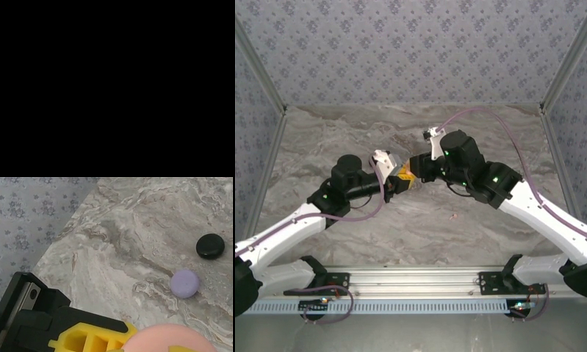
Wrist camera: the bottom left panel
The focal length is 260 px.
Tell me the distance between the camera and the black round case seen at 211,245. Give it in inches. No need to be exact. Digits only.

18

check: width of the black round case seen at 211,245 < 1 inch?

no

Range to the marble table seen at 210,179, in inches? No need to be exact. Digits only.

22

